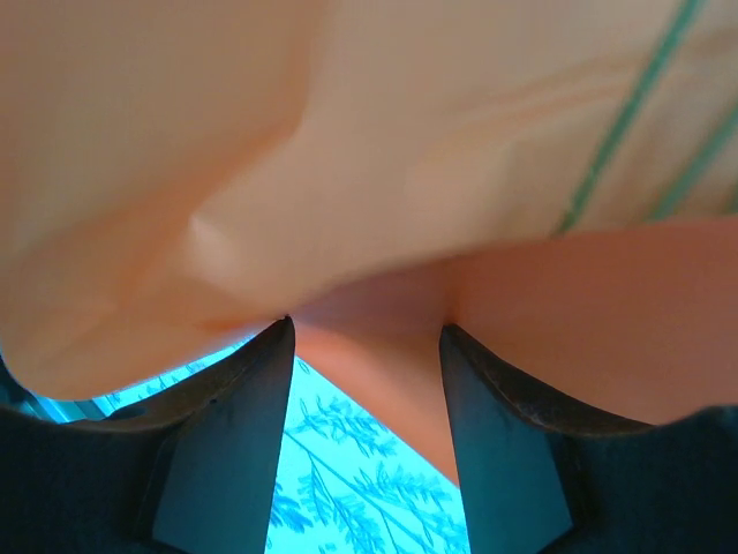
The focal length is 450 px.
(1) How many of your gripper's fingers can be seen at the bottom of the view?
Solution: Two gripper fingers can be seen.
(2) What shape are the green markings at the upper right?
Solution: They are long, thin, straight stripes.
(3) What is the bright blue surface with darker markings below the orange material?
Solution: A surface with a leafy plant pattern
(4) Measure the straight-line distance from the spot at (381,150) to pixel (355,514). Give it in m. A rough figure will do.
Solution: 0.16 metres
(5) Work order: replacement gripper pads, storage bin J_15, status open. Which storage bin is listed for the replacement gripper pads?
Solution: J_15
